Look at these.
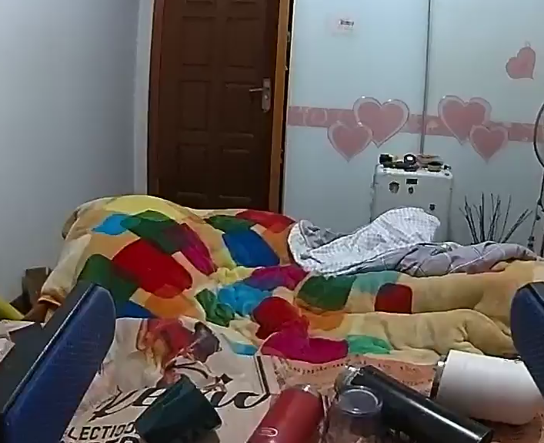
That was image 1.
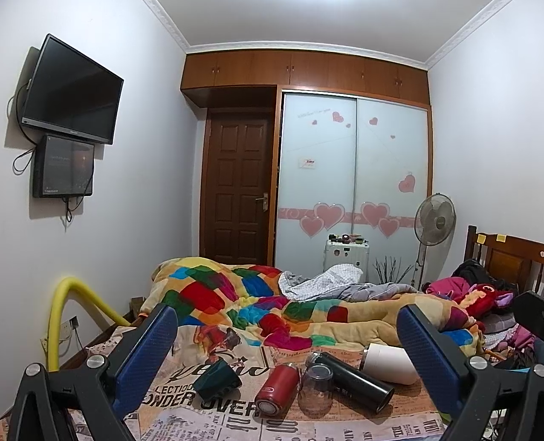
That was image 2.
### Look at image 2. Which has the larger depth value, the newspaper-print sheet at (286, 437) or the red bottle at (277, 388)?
the red bottle

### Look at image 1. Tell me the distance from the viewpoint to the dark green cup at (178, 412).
about 0.50 m

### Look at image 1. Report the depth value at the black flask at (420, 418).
about 0.49 m

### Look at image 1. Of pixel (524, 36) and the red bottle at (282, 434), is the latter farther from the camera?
no

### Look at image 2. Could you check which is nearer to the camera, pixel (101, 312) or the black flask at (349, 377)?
the black flask at (349, 377)

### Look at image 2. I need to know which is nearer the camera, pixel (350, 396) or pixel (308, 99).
pixel (350, 396)

